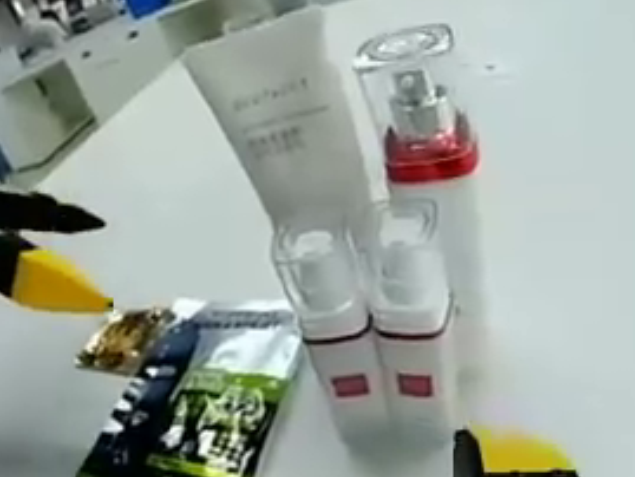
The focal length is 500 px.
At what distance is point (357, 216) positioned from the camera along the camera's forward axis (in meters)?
0.22

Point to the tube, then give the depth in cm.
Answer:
(284, 135), 20.0 cm

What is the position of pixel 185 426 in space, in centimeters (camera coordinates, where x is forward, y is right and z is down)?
(26.9, -7.2, 11.0)

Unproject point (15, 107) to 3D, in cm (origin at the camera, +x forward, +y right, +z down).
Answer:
(326.7, -229.3, -104.2)

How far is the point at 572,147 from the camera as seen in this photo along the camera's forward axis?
0.38m

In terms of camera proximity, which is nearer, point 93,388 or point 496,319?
point 496,319

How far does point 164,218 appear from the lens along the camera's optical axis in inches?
19.73

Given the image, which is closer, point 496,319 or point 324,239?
point 324,239

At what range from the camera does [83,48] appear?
273.9cm

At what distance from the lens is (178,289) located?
390 mm

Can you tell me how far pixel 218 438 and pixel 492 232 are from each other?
0.22m

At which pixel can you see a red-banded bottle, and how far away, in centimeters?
[419, 157], 18.5 centimeters

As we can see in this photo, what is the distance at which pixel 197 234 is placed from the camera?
451mm

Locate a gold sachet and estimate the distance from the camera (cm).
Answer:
(126, 341), 35.3 cm

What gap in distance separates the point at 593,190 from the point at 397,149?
226 mm

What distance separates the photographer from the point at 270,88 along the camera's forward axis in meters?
0.19

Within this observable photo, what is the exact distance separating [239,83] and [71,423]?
254 mm

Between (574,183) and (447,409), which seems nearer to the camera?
(447,409)

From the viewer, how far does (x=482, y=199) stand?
1.193 ft

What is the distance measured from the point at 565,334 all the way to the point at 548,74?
346mm
